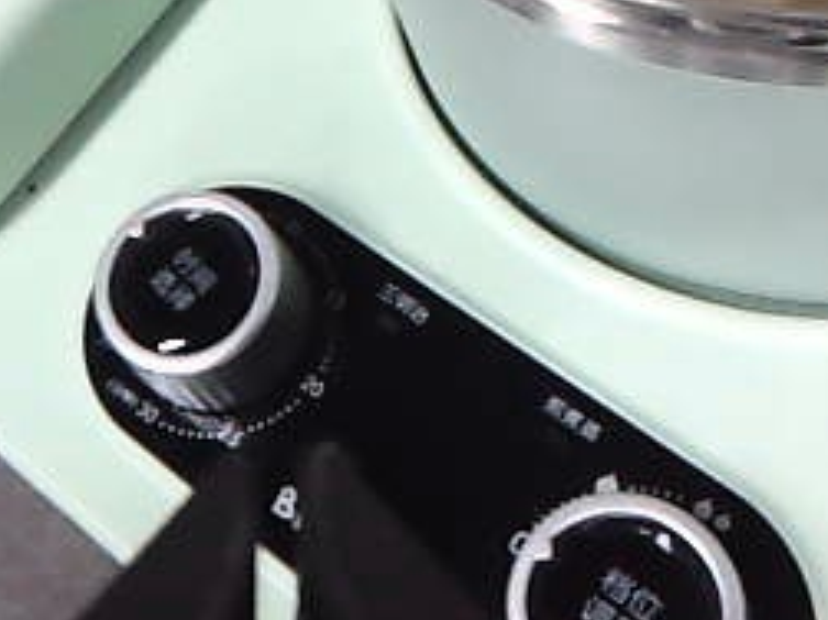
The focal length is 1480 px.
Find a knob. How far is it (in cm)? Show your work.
Location: (202, 301)
Endpoints: (127, 225), (281, 378)
Size in pixels = sqrt((281 - 127)^2 + (378 - 225)^2) = 217 px
Actual size: about 3.6 cm
Depth = focal length * actual size / size in pixels = 1480 * 3.6 / 217 = 24.6 cm
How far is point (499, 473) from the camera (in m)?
0.236
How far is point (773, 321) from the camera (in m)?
0.237
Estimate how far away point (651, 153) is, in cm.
20.0
